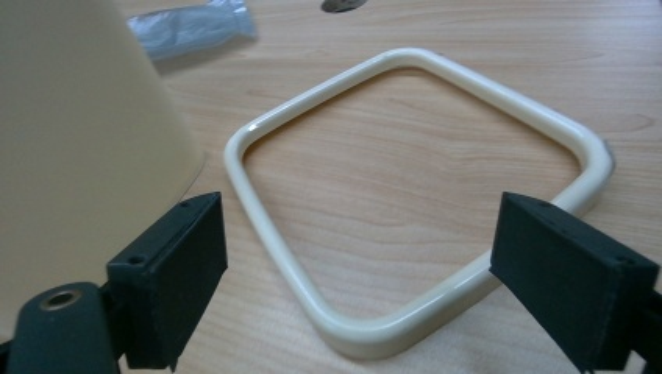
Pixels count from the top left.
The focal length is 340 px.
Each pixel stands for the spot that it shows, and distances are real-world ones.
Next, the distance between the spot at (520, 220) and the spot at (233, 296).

Approximately 12.8 centimeters.

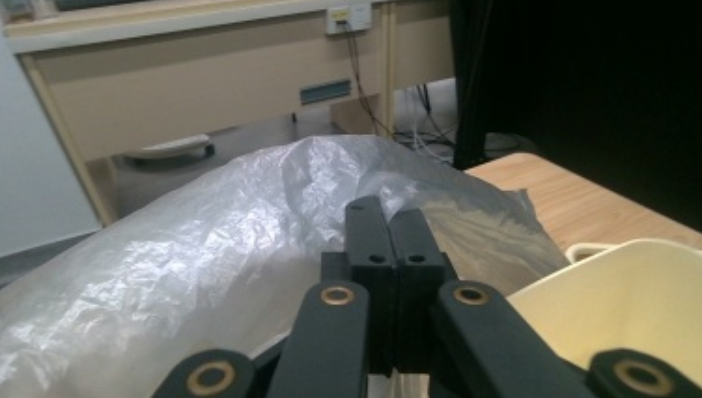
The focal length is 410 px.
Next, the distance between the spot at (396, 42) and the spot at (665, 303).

Approximately 147.7 centimeters.

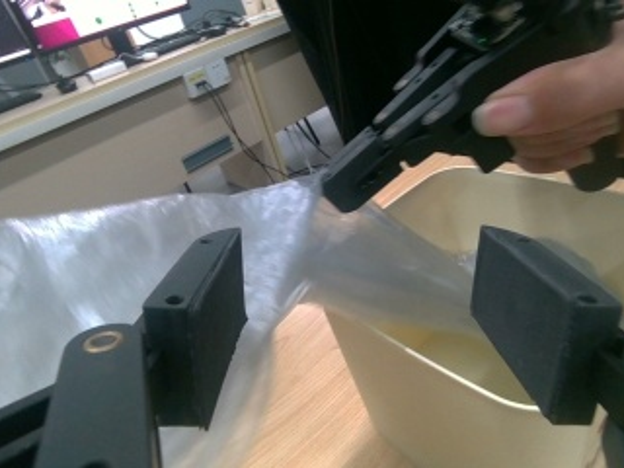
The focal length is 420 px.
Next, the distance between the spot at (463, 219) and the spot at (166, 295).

Approximately 28.3 centimeters.

